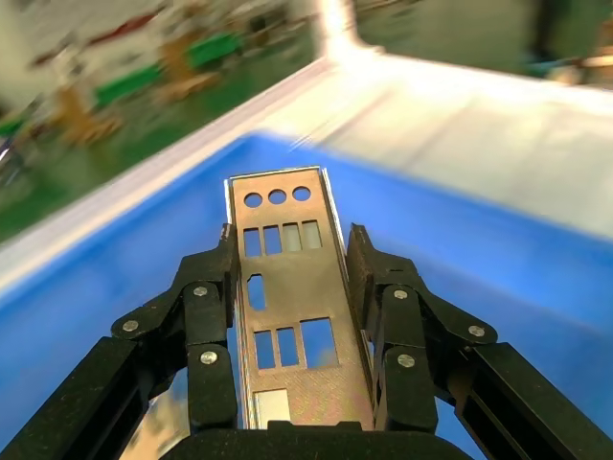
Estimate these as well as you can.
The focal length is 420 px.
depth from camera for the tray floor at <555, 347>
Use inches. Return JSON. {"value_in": 12.3}
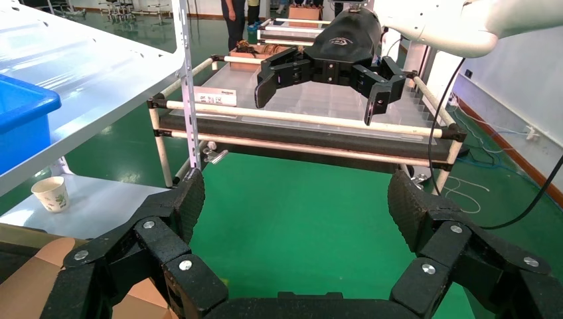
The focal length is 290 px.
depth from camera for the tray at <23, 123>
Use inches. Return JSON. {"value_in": 13.0}
